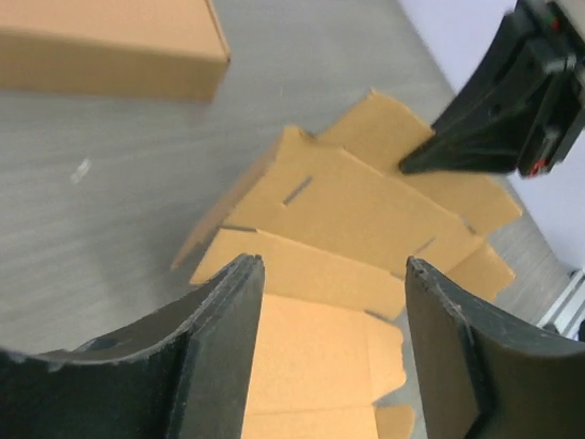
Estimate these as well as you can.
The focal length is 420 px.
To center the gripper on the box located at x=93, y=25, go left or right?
Left.

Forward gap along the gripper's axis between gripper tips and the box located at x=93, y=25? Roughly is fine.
0.25 m.

